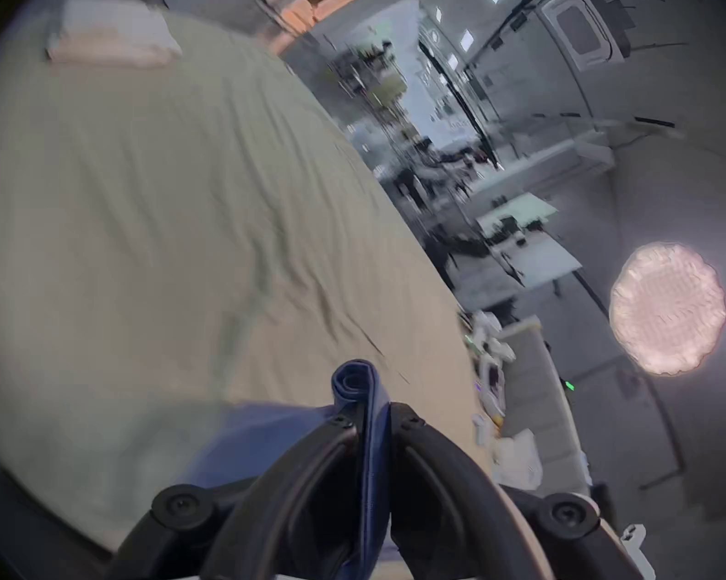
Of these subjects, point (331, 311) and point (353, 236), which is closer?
point (331, 311)

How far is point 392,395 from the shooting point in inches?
16.50

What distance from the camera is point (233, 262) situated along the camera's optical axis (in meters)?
0.265

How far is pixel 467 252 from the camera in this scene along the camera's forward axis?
2.796 m

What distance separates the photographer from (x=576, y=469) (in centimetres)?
61.4

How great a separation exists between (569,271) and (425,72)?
20.535 feet

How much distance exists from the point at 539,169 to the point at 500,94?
2.705 m

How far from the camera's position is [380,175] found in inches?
143.44

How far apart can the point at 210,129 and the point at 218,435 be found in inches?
15.55

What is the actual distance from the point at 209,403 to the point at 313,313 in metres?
0.188

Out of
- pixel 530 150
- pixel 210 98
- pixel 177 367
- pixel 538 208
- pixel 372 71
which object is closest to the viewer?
pixel 177 367

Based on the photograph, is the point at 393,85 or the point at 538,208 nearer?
the point at 538,208

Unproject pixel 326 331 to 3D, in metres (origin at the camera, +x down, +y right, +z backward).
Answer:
(0.057, -0.050, -0.352)

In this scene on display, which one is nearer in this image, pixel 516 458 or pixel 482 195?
pixel 516 458

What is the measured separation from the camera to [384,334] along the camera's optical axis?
0.492 meters

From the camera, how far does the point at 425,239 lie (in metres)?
2.899

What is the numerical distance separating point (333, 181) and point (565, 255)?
3.252 metres

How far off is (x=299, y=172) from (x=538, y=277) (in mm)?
3065

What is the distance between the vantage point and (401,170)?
3726 mm

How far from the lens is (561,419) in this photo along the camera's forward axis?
0.804 m

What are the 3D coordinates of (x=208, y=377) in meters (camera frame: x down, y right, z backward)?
(0.073, -0.133, -0.189)

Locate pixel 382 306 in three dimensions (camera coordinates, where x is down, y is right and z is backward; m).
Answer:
(0.033, 0.039, -0.532)

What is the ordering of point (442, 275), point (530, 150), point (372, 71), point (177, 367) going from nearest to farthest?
point (177, 367) < point (442, 275) < point (372, 71) < point (530, 150)
